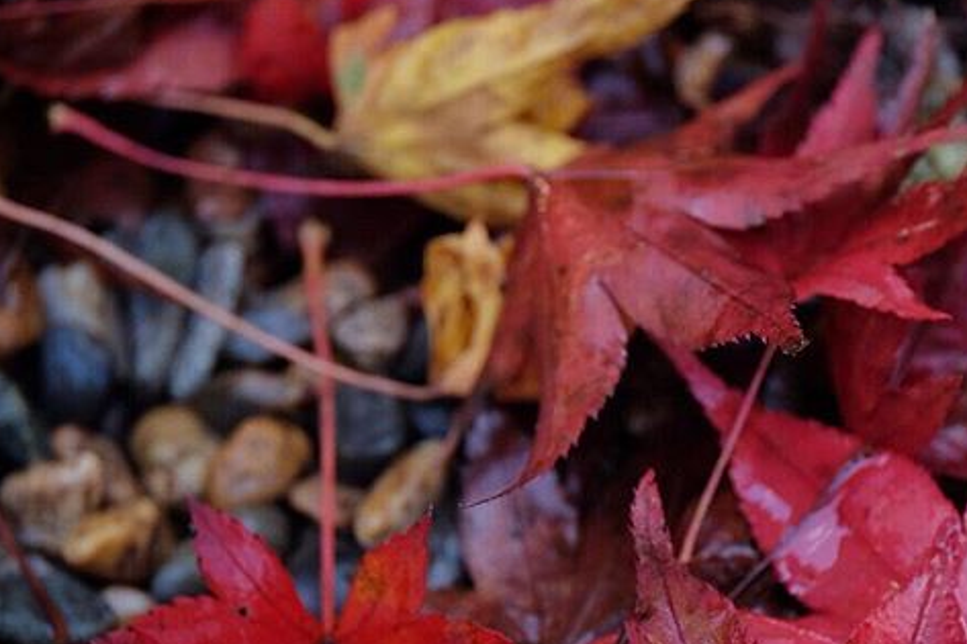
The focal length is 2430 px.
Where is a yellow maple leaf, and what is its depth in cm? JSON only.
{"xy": [495, 80], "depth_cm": 26.0}
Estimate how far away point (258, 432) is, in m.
0.271
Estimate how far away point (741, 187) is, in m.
0.233
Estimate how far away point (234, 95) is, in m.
0.282
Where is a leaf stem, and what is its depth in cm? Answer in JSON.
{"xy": [274, 178], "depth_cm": 26.1}
